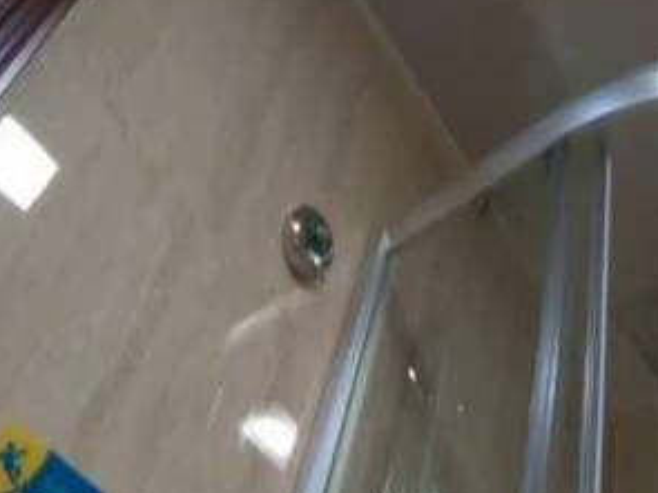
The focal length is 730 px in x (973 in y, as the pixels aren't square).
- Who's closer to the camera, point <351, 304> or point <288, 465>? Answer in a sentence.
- Pretty sure it's point <288, 465>.
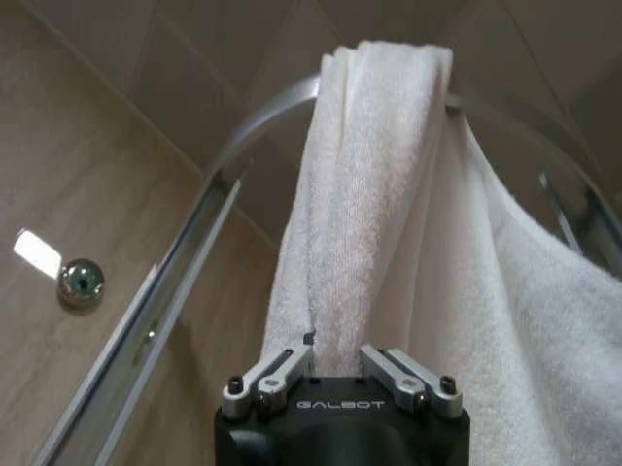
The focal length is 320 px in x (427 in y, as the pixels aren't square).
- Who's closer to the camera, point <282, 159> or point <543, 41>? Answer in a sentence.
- Pretty sure it's point <543, 41>.
